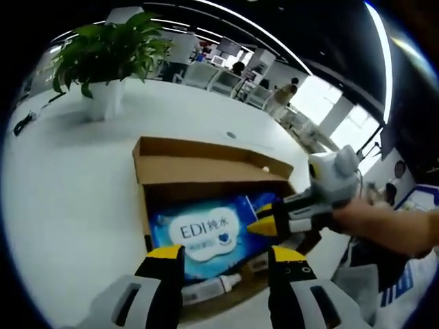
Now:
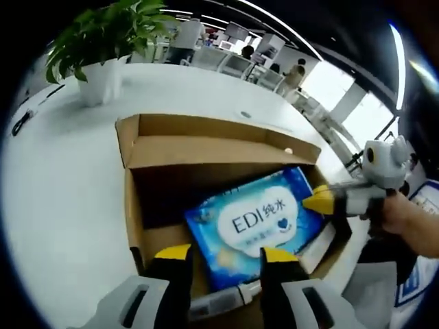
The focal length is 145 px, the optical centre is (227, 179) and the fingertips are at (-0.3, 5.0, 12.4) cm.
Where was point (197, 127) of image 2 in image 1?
[192, 149]
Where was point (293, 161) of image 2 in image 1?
[268, 178]
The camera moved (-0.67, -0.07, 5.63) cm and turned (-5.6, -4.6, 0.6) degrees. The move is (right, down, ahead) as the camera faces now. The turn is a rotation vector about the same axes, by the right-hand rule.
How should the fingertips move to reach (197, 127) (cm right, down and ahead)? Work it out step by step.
Match in image 1: (192, 149)
Lens distortion: small
With the camera's turn undone = (192, 149) rotated by (5.6, 4.6, -0.6) degrees = (203, 135)
Disparity in y = 135 − 127 = 8 px, too small to triangulate
Estimated depth ≈ 26.0 cm
Right of the camera ≈ -5.7 cm
Down from the camera ≈ -10.0 cm
Offset = (right, down, depth) − fingertips = (-5.7, -10.0, 26.0) − (-0.3, 5.0, 12.4) = (-5.4, -15.0, 13.6) cm
Between the fingers? no
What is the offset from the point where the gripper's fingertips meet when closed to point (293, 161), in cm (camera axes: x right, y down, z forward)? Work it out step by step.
Match in image 1: (268, 178)
Lens distortion: too large to triangulate
Estimated depth ≈ 21.4 cm
Right of the camera ≈ 10.7 cm
Down from the camera ≈ -2.9 cm
Offset = (right, down, depth) − fingertips = (10.7, -2.9, 21.4) − (-0.3, 5.0, 12.4) = (11.0, -7.9, 9.0) cm
Between the fingers? no
